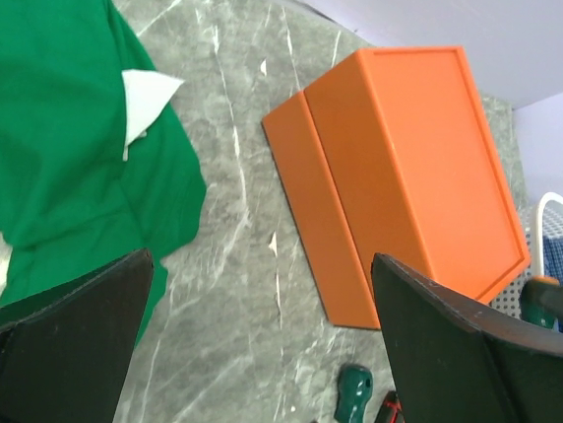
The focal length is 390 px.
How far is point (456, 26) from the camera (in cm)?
54.6
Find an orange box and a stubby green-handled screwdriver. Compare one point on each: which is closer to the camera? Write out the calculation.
Orange box: pixel (386, 155), depth ≈ 29.7 cm
Stubby green-handled screwdriver: pixel (354, 377), depth ≈ 39.1 cm
Comparison: 29.7 < 39.1
Closer: orange box
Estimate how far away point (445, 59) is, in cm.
36.4
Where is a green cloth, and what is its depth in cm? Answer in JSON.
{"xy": [51, 44], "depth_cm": 25.3}
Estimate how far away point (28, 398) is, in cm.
7.6
